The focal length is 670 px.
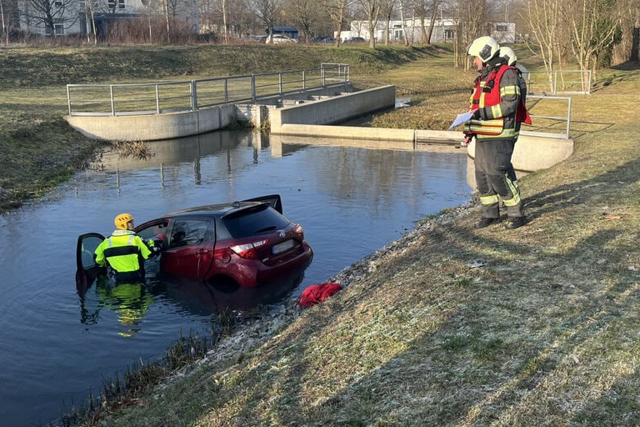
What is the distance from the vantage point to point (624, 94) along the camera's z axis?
32.6 meters

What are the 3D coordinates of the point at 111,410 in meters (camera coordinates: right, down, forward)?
(-1.87, 1.77, 5.88)

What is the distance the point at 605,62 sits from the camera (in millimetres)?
46379

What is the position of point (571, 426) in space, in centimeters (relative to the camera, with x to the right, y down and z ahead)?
(144, 122, 385)

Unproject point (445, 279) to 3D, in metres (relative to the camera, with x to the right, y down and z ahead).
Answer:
(1.24, 0.66, 6.64)

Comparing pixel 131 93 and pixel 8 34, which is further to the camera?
pixel 8 34

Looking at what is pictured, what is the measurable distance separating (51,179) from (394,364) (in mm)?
14872

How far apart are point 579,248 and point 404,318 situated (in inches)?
98.9

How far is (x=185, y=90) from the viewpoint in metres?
35.1

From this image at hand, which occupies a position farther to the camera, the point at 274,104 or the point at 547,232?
the point at 274,104

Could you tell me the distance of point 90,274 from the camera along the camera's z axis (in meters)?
9.60

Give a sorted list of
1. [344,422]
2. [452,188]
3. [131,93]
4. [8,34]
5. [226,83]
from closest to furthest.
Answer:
[344,422] → [452,188] → [226,83] → [131,93] → [8,34]

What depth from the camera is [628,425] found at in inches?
149

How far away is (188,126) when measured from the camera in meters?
25.4

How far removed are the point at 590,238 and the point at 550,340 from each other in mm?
2946

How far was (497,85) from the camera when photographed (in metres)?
7.63

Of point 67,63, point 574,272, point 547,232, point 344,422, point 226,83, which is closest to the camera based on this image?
point 344,422

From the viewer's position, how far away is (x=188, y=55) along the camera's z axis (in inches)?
1848

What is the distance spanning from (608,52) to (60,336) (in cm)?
4588

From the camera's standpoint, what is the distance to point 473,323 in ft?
17.7

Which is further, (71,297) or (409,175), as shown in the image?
(409,175)

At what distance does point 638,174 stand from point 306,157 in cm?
1135

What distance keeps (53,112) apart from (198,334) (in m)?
19.8
